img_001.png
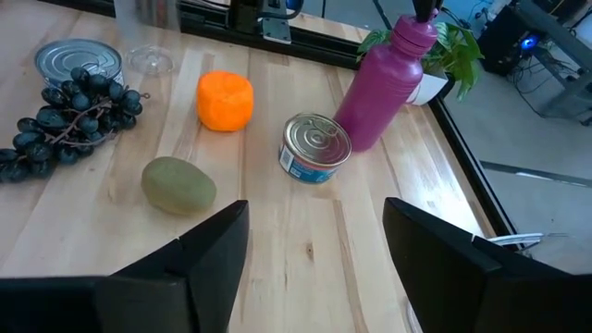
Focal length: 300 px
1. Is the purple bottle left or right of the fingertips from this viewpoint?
Right.
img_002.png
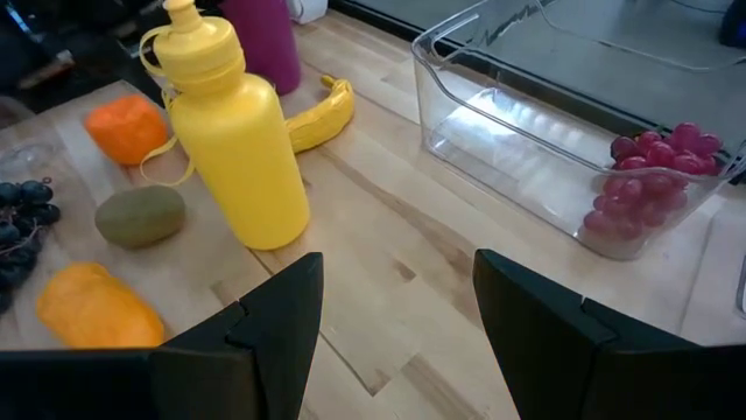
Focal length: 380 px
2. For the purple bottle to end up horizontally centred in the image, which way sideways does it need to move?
Right.
